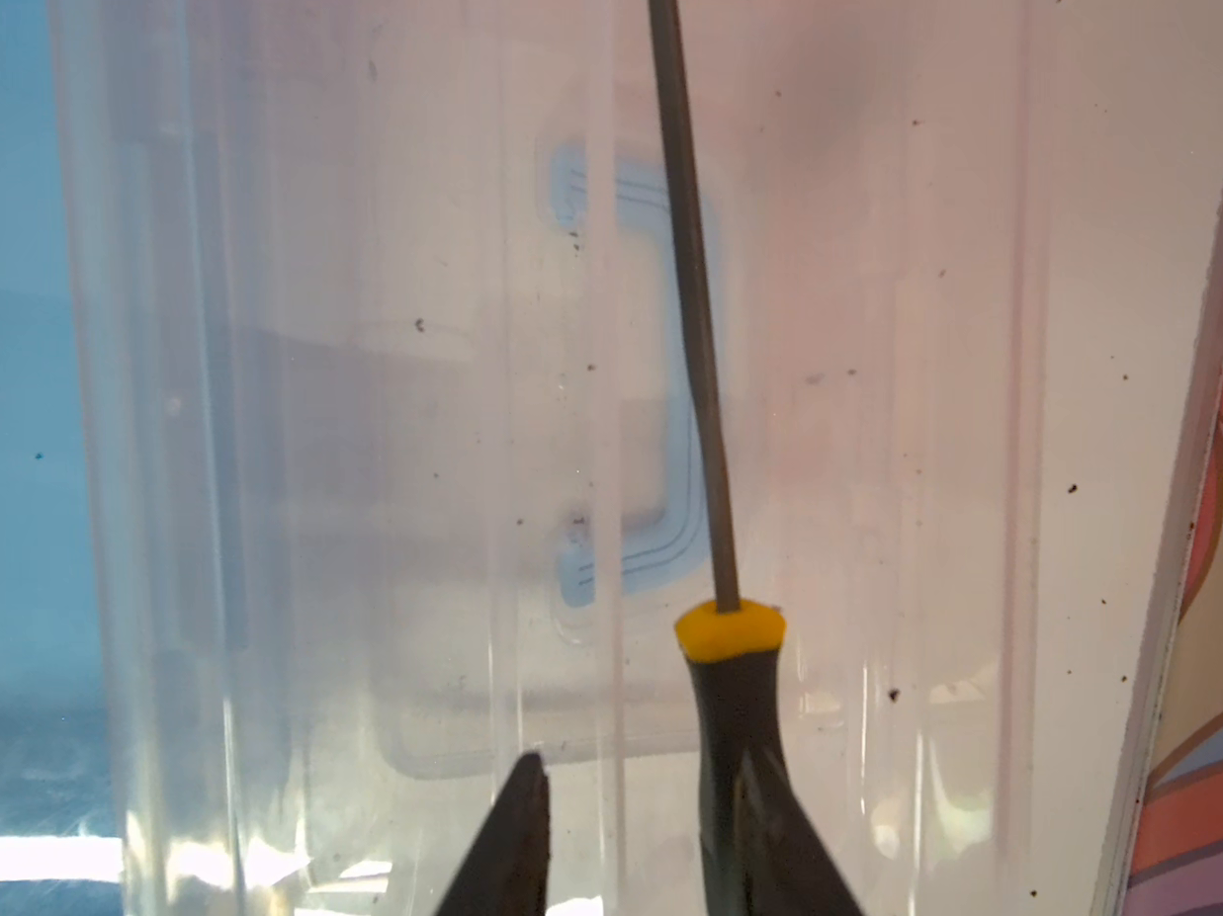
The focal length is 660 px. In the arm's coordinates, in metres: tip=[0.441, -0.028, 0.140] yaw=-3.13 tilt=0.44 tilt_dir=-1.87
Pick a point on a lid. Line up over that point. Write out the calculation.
Lid: at (390, 333)
Going straight down, the gripper lands at: (571, 553)
Offset right in the image ≈ -0.056 m
Offset up in the image ≈ 0.068 m
Image right, in the arm's axes = (cos(yaw), sin(yaw)) = (cos(-3.13), sin(-3.13)) = (-1.000, -0.012)
Image up, in the arm's axes = (-sin(yaw), cos(yaw)) = (0.012, -1.000)
Move = offset right × image right + offset up × image up = -0.056 × (-1.000, -0.012) + 0.068 × (0.012, -1.000) = (0.057, -0.067) m
Goal = tip + move = (0.441, -0.028) + (0.057, -0.067) = (0.498, -0.095) m
Distance to move = √(0.057² + (-0.067)²) = 0.088 m
Lined up already (within 0.02 m)? 0.088 ≥ 0.02, so no
